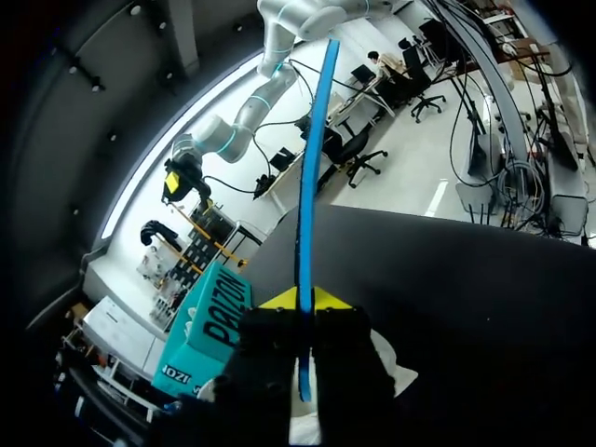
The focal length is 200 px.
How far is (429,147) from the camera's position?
161.4 cm

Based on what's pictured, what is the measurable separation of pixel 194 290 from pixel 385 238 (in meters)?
0.655

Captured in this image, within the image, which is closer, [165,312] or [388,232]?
[388,232]

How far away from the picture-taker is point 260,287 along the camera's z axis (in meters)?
0.597

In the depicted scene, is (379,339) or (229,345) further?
(229,345)

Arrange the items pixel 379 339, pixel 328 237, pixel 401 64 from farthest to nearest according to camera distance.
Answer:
pixel 401 64 > pixel 328 237 > pixel 379 339

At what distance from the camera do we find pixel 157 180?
2.539 metres

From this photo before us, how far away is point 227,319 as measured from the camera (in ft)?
1.314

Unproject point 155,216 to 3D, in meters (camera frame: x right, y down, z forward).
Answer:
(-2.398, -0.048, 2.570)

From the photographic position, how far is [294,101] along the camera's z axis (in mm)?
2924

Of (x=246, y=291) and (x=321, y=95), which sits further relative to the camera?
(x=246, y=291)

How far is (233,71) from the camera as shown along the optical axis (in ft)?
7.755

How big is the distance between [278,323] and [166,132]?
3.295m

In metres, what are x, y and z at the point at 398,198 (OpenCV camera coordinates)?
(0.835, -0.180, 1.564)

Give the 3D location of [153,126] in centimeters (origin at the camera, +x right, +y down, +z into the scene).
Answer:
(-233.1, -145.9, 214.6)

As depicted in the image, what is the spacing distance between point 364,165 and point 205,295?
7.398ft

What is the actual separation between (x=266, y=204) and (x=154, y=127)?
232.1cm

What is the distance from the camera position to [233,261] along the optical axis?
2.795 m

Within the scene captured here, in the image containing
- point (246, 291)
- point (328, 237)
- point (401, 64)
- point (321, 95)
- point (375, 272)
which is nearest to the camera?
point (321, 95)

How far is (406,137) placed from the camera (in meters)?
2.149

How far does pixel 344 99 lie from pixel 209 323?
385.7cm

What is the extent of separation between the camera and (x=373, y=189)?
1996mm

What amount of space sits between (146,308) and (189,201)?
2.124 m
